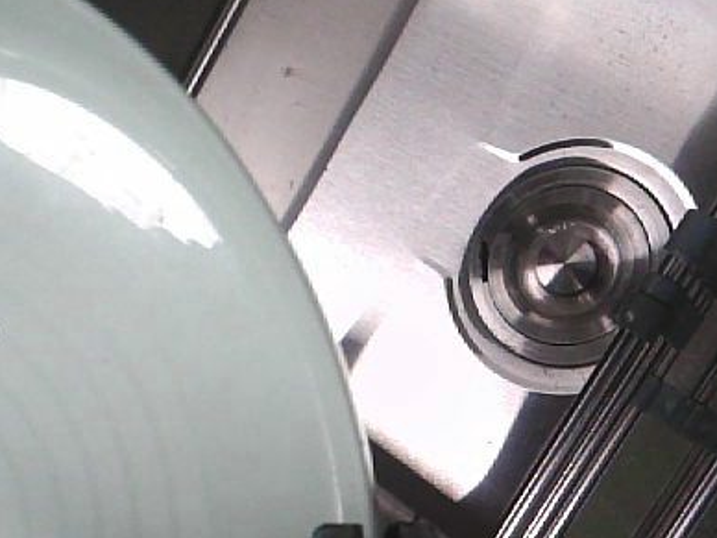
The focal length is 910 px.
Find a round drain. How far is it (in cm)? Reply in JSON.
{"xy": [566, 243], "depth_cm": 47.5}
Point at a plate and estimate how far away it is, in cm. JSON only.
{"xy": [76, 439], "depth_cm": 14.5}
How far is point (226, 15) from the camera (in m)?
0.563
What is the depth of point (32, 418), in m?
0.147
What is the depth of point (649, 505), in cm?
43.4
